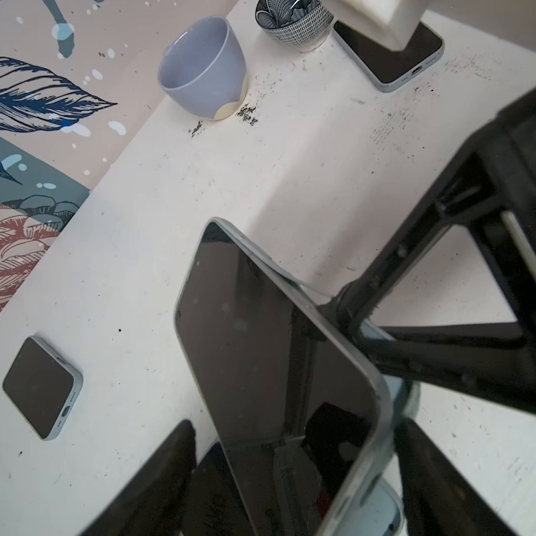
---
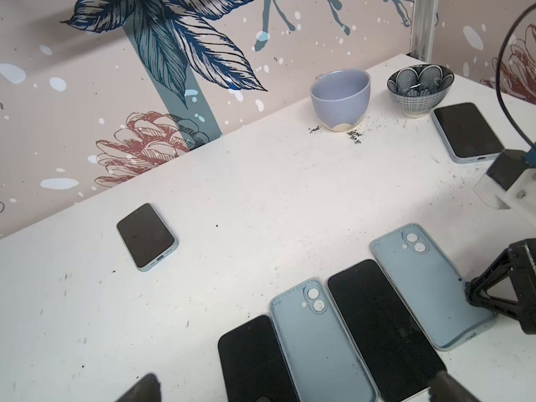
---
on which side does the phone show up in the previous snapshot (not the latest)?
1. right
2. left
2

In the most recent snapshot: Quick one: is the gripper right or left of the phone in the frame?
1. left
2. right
1

